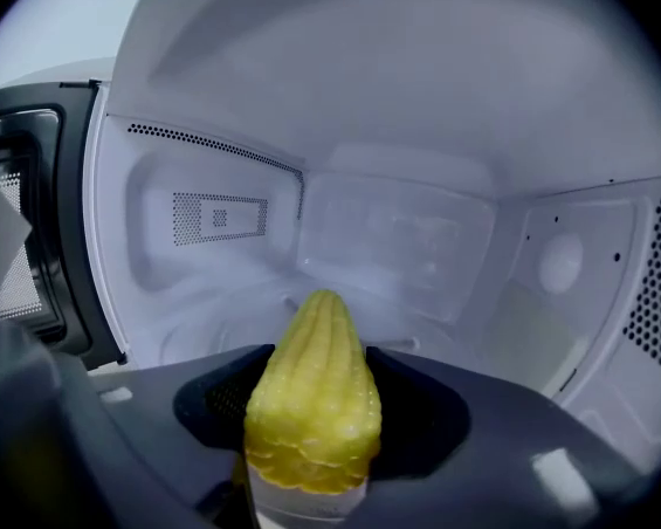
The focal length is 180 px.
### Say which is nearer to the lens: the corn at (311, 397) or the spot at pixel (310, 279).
The corn at (311, 397).

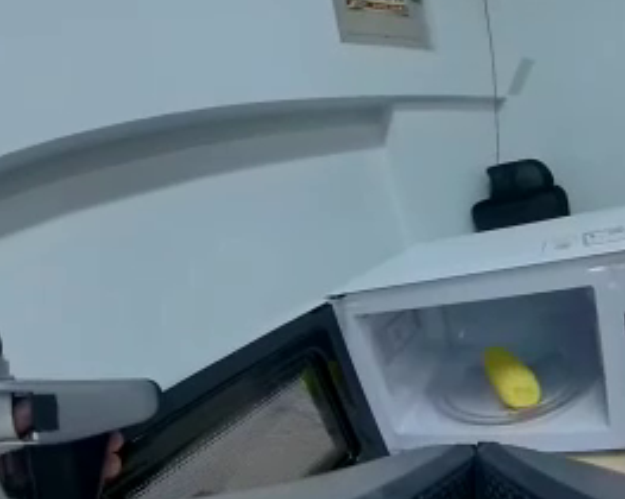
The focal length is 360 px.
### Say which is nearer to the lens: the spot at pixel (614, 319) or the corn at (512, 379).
The spot at pixel (614, 319).

